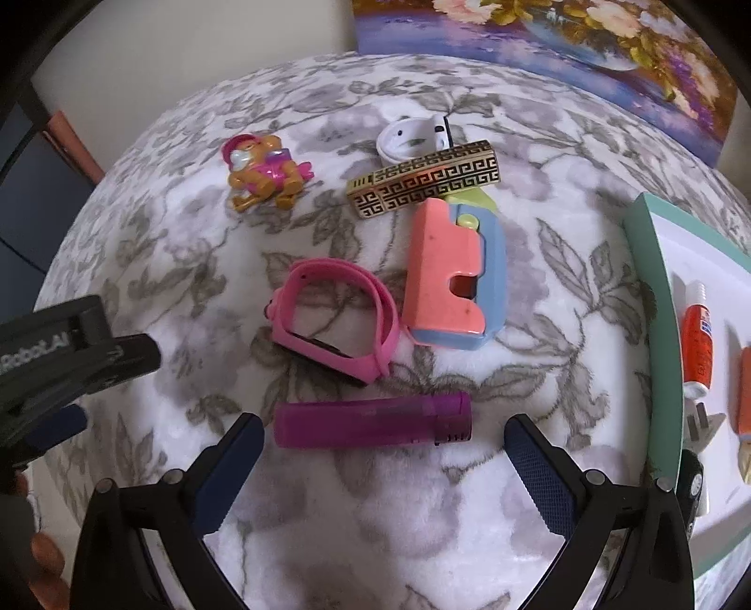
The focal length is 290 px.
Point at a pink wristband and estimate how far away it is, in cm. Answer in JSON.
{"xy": [364, 369], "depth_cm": 11.0}
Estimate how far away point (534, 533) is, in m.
0.089
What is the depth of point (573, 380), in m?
0.110
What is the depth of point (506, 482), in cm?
10.0
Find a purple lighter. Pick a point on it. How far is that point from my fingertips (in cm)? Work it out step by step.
Where the fingertips would meet: pixel (382, 409), depth: about 12.9 cm
Purple lighter: pixel (408, 420), depth: about 10.5 cm
Forward = object depth - fingertip depth = 10.5 - 12.9 = -2.4 cm
Right of the fingertips: about 0.9 cm
Down from the fingertips: about -0.2 cm
Straight-line distance = sqrt(forward^2 + right^2 + down^2) = sqrt((-2.4)^2 + 0.9^2 + (-0.2)^2) = 2.6 cm
